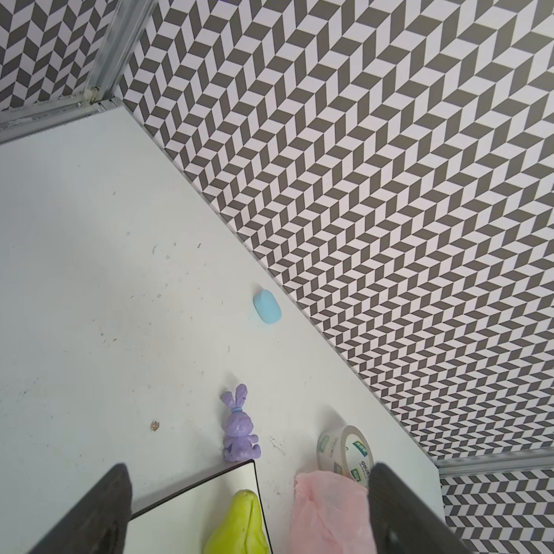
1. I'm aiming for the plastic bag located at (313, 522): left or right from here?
I'm going with right.
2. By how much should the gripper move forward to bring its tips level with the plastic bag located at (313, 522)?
The plastic bag located at (313, 522) is 19.9cm ahead.
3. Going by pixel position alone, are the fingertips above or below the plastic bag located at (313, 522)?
The fingertips appear above the plastic bag located at (313, 522) in the image.
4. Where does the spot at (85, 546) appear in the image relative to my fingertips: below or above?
In the image, the spot at (85, 546) is below the fingertips.
